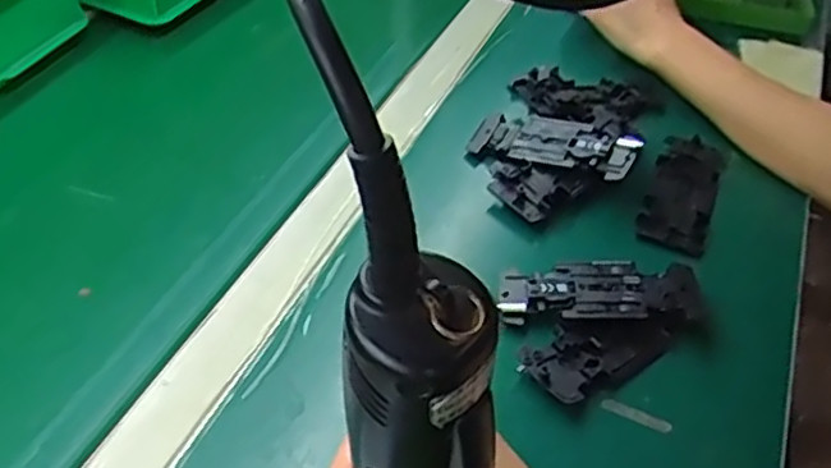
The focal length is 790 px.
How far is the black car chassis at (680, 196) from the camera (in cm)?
59.7
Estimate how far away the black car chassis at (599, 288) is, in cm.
50.5
